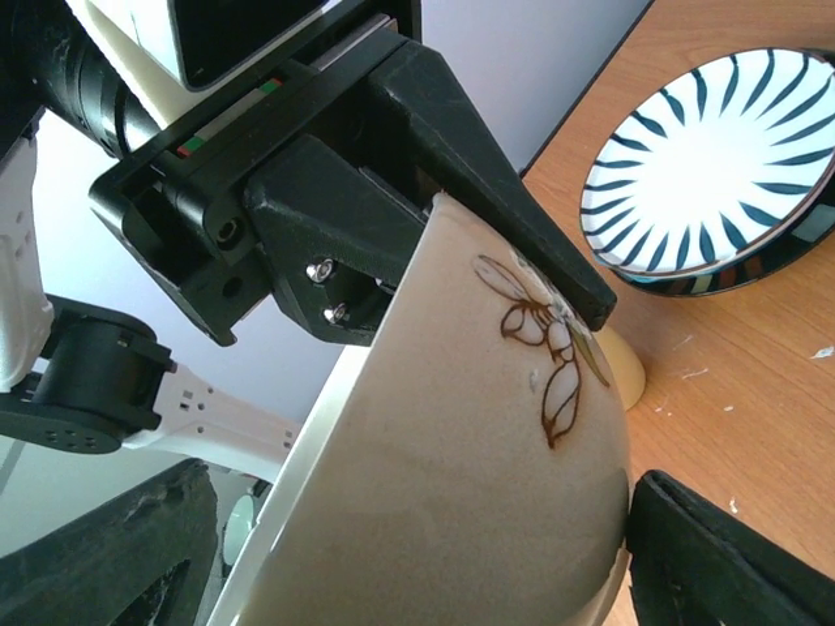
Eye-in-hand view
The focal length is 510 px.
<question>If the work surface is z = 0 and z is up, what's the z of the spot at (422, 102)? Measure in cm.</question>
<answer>Approx. 35.7 centimeters.</answer>
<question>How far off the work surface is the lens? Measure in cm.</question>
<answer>Approx. 40.1 centimeters.</answer>
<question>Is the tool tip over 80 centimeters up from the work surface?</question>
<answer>No.</answer>
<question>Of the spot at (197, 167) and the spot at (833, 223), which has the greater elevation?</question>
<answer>The spot at (197, 167).</answer>
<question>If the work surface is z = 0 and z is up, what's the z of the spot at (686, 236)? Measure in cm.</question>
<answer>Approx. 5.7 centimeters.</answer>
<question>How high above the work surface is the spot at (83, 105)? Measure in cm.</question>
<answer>Approx. 42.3 centimeters.</answer>
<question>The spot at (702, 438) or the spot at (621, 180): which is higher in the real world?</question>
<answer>The spot at (621, 180).</answer>
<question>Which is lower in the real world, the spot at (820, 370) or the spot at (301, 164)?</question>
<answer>The spot at (820, 370).</answer>
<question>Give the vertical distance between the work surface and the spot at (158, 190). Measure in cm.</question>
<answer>Approx. 39.7 centimeters.</answer>
